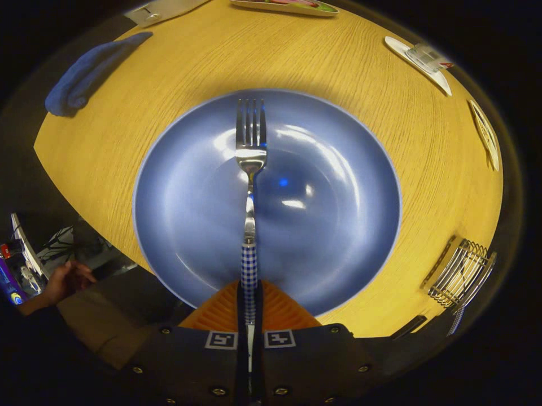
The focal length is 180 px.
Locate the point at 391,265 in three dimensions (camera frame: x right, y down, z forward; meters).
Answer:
(0.135, 0.076, 0.162)

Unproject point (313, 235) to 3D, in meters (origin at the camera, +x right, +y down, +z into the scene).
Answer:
(0.035, 0.031, 0.149)

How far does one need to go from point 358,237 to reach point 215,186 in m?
0.129

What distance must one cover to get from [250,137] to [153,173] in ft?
0.252

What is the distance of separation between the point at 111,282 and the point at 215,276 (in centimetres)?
28.9

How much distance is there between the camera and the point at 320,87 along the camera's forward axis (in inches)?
5.25

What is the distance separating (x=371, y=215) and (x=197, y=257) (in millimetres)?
154

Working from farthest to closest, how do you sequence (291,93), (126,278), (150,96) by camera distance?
1. (126,278)
2. (150,96)
3. (291,93)

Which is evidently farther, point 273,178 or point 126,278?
point 126,278

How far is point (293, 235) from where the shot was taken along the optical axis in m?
0.149

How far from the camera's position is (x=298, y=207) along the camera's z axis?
0.145 m

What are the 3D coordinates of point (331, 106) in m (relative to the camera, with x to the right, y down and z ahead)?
(0.042, -0.075, 0.105)

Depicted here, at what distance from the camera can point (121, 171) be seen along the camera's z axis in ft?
0.461

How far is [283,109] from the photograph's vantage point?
118 millimetres

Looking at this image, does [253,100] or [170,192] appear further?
[170,192]

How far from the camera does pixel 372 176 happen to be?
130mm

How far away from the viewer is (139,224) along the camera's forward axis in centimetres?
11.4

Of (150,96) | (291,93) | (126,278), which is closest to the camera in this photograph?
(291,93)

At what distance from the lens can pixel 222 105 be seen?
10.7cm

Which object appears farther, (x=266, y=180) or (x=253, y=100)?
(x=266, y=180)

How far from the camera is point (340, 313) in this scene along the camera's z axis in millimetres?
171

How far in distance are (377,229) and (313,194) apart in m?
0.066

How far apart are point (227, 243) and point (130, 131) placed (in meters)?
0.164
